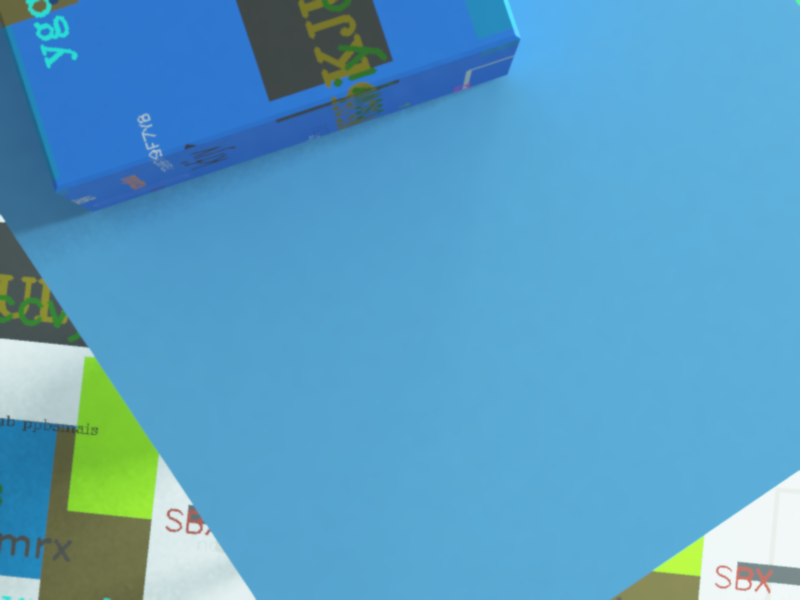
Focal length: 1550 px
### How much distance separates the camera from the spot at <707, 240> (inches)? Answer in a sentence.
Along the camera's viewing axis, the spot at <707, 240> is 12.5 in out.

### Now determine: the spot at <42, 9> or the spot at <68, 341>, which is farther from the camera? Answer in a sentence.
Ranking the spot at <42, 9> and the spot at <68, 341> by depth, the farther comes out as the spot at <68, 341>.

### Please estimate how far the spot at <168, 194> lies from the spot at <707, 240>. In inches, please. Answer in a sentence.
As the crow flies, the spot at <168, 194> to the spot at <707, 240> is 4.4 in.

### Where along the depth axis is the spot at <411, 157>, counting from the camera (inches)? Answer in a sentence.
The photo places the spot at <411, 157> at a depth of 12.5 in.

### Depth estimate for the spot at <526, 352>, please. In inches, please. Answer in a sentence.
The z-distance from the camera to the spot at <526, 352> is 12.5 in.

### How much distance separates the camera from the spot at <718, 420> (inches)? Answer in a sentence.
Seen from the camera, the spot at <718, 420> lies at a depth of 12.4 in.

